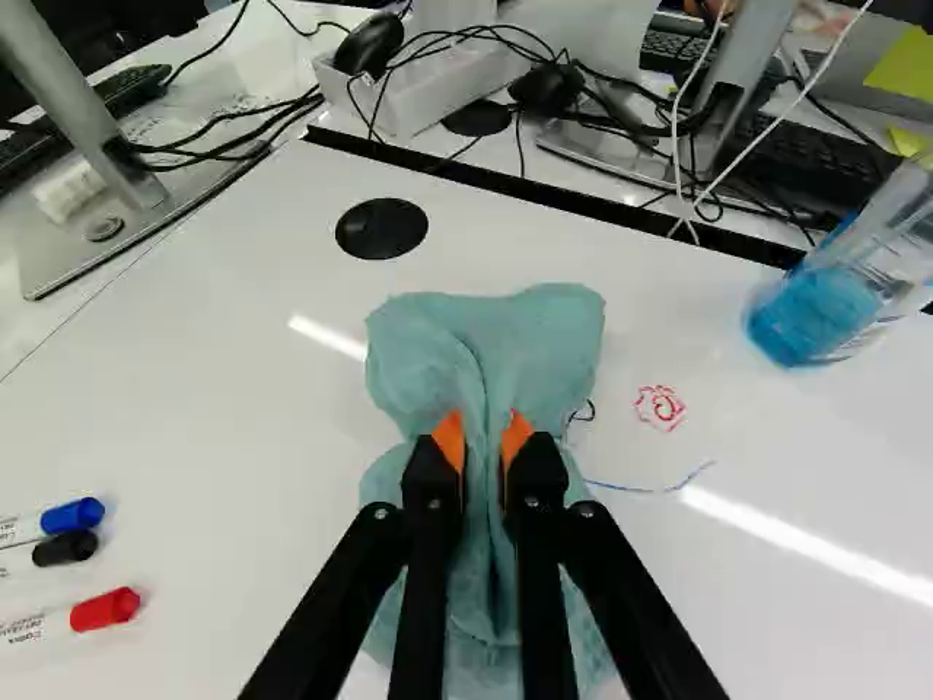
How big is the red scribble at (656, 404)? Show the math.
Actual size ≈ 3.3 cm
Endpoints: (638, 395), (682, 417)
Apparent size = √((682 − 638)² + (417 − 395)²) = 49 px
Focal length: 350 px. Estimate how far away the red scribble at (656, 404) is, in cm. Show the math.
Distance from the camera = focal length × actual size / apparent size = 350 × 3.3 / 49 = 23.6 cm
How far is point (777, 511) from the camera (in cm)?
21.3
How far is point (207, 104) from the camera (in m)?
0.56
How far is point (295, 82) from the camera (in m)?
0.59
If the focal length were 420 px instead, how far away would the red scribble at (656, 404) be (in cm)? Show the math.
Distance from the camera = focal length × actual size / apparent size = 420 × 3.3 / 49 = 28.3 cm
